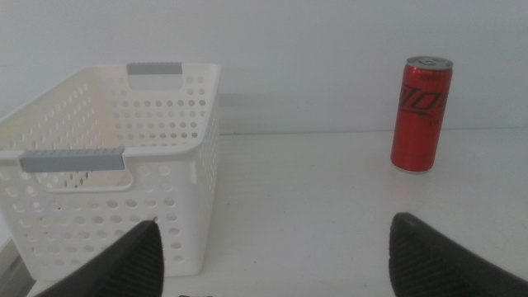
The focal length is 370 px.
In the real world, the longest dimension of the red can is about 0.149 metres.
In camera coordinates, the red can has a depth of 0.422 metres.
